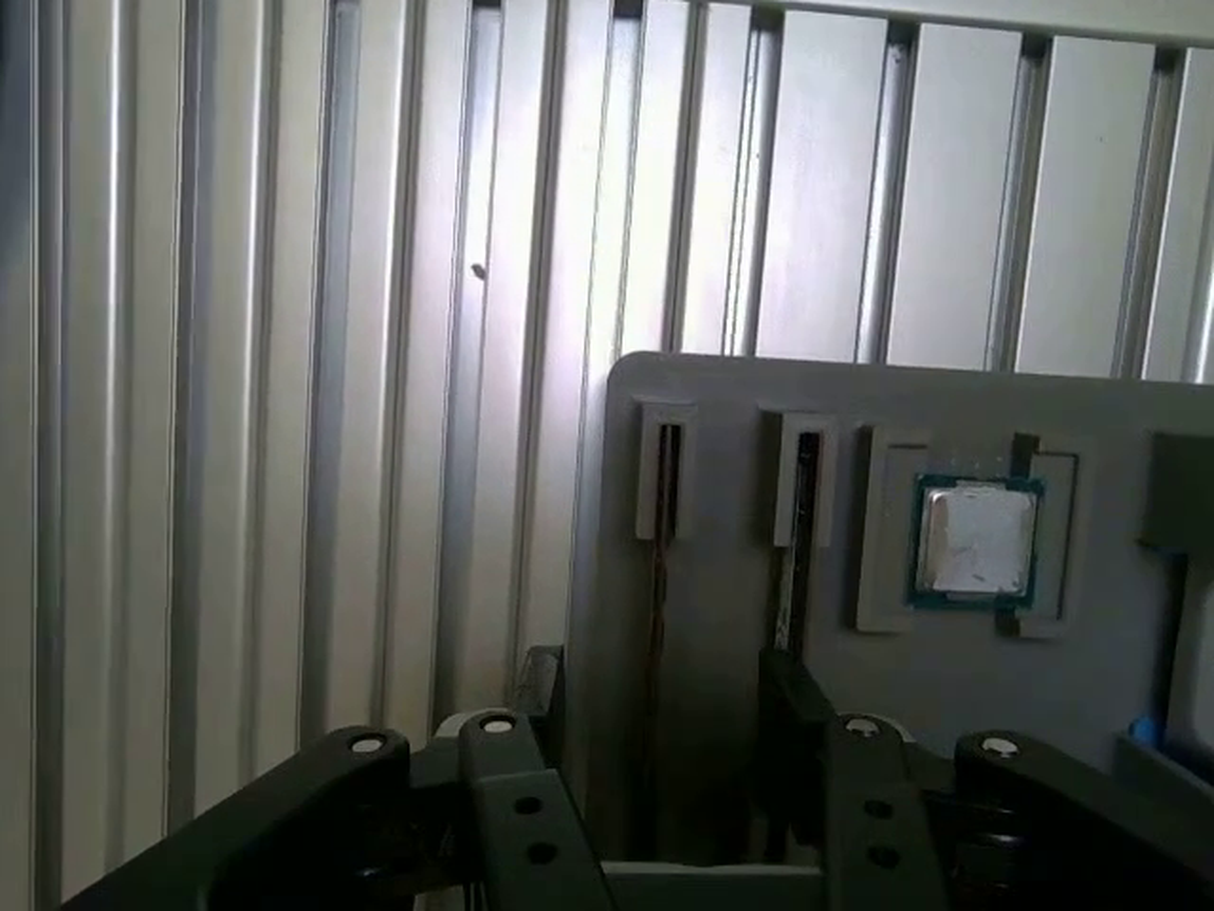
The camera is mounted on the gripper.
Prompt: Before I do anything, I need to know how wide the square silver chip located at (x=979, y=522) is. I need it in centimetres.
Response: around 3.2 centimetres

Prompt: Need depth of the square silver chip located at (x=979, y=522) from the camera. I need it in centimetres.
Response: around 20.4 centimetres

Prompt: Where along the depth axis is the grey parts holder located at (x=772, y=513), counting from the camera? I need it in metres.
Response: around 0.213 metres

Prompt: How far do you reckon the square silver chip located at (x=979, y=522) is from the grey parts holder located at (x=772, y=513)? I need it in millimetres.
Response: around 56 millimetres

